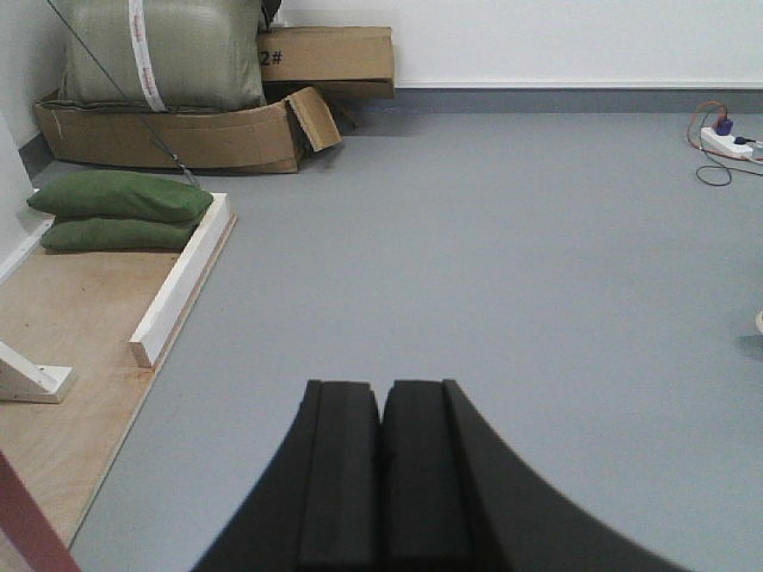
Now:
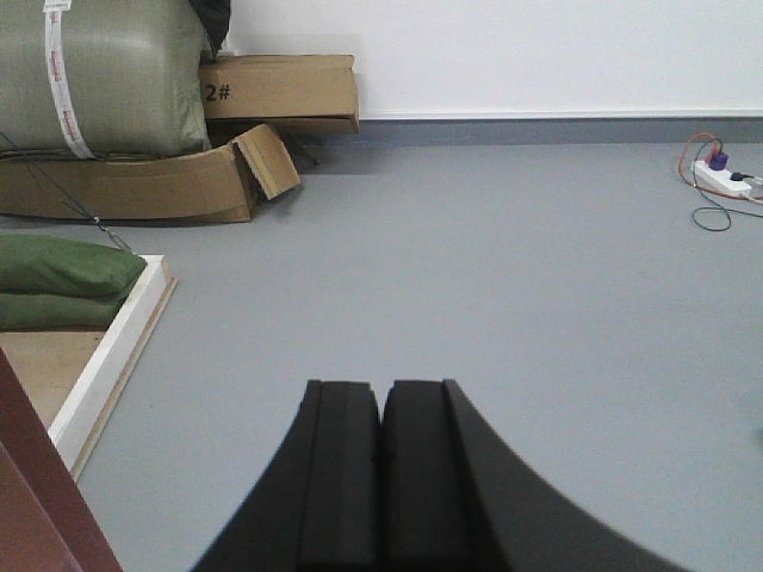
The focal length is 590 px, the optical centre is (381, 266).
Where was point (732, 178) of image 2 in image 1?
[736, 141]
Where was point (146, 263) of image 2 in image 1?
[213, 199]
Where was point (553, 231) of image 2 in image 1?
[568, 184]
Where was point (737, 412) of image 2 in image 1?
[720, 323]
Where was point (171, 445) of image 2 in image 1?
[240, 336]
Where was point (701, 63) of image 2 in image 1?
[710, 38]
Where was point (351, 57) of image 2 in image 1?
[389, 29]
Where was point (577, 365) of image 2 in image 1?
[583, 286]
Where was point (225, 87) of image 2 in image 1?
[278, 53]
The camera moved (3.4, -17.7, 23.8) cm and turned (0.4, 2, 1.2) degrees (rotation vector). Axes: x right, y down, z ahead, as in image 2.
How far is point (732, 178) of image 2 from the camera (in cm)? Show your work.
Same point in image 1: (736, 141)
Lens distortion: small
With the camera's turn undone = (736, 141) rotated by (-0.4, -2, -1.2) degrees = (705, 141)
Shift in y = 141 - 178 = -37 px
Pixels from centre = 141 - 266 = -125 px
Depth = (focal length * move down - pixels from centre * move ahead) / shift = (590 * (-17.7) - (-125) * 23.8) / (-37) = (-10443 - (-2975)) / (-37) = -7468 / (-37) = 201.8 cm
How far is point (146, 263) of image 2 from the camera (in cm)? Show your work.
Same point in image 1: (213, 199)
Lens distortion: small
With the camera's turn undone = (213, 199) rotated by (-0.4, -2, -1.2) degrees = (189, 206)
Shift in y = 206 - 263 = -57 px
Pixels from centre = 206 - 266 = -60 px
Depth = (focal length * move down - pixels from centre * move ahead) / shift = (590 * (-17.7) - (-60) * 23.8) / (-57) = (-10443 - (-1428)) / (-57) = -9015 / (-57) = 158.2 cm
